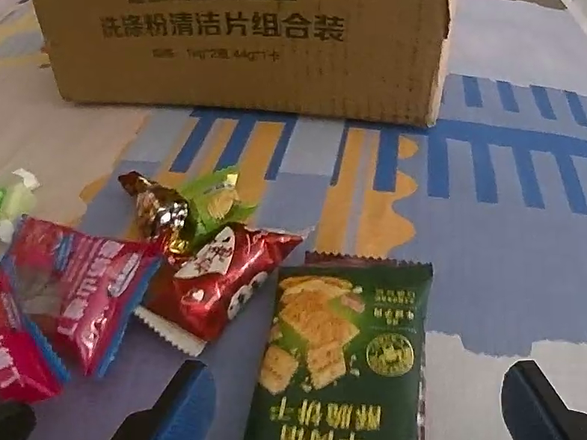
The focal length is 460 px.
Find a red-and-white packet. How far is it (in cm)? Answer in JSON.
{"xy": [192, 299], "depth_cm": 14.1}
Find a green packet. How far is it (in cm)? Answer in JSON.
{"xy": [333, 434], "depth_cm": 11.4}
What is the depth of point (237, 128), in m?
0.232
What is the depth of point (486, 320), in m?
0.162
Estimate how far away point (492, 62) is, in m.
0.293
